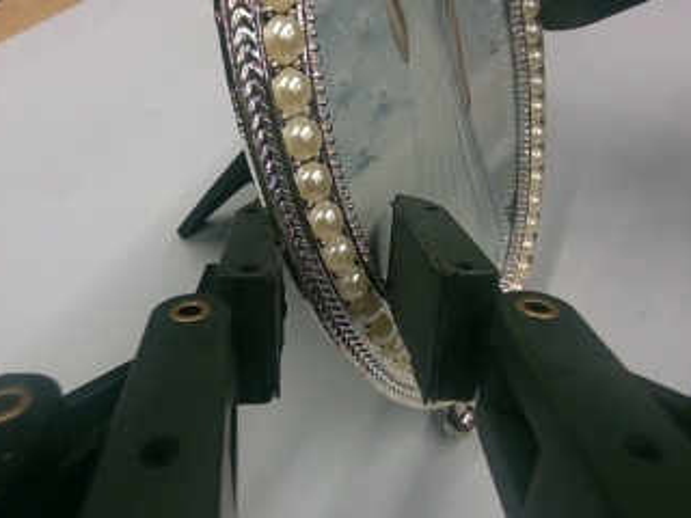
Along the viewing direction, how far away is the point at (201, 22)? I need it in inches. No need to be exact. Estimated at 13 in.
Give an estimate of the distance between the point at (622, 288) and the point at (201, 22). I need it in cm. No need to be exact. Around 30 cm.
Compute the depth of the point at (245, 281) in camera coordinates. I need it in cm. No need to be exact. Roughly 8 cm from the viewpoint.
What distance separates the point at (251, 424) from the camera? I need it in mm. It's 153 mm away.
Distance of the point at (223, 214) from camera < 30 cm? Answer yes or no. Yes
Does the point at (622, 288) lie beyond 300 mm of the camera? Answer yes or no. No
